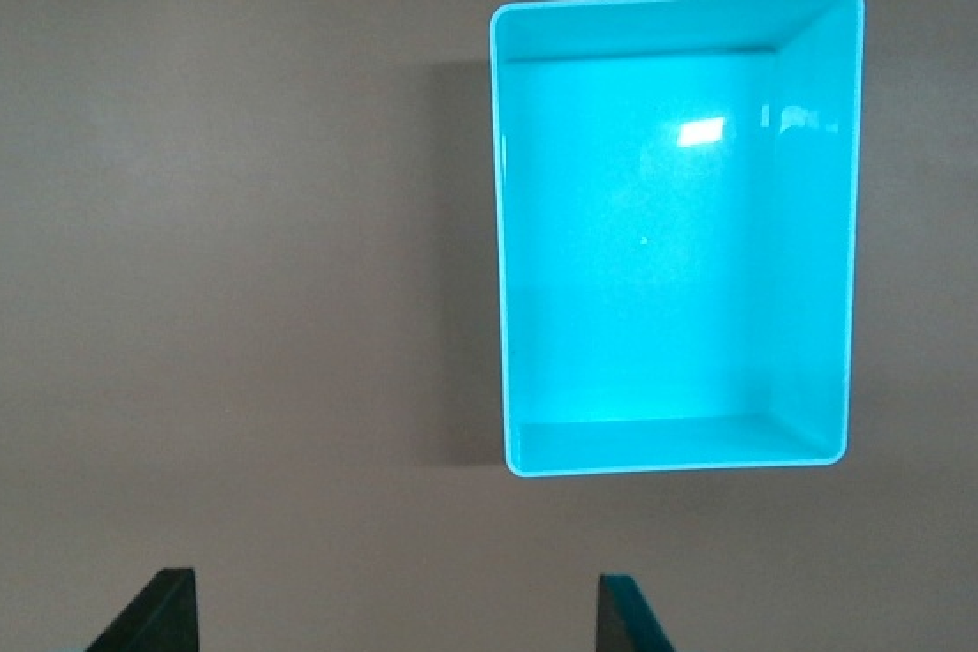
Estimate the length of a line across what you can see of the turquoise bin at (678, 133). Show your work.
Physical span: about 25.3 cm
Edge pixels: (499, 237), (853, 224)
Apparent span = sqrt((853 - 499)^2 + (237 - 224)^2) = 354 px
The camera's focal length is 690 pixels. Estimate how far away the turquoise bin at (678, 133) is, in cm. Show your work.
Distance = focal length * physical span / apparent span = 690 * 25.3 / 354 = 49.3 cm
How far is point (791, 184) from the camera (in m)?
0.52
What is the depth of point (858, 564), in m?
0.60
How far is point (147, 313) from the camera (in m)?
0.58
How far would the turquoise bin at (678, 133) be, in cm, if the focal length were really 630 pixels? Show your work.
Distance = focal length * physical span / apparent span = 630 * 25.3 / 354 = 45.0 cm
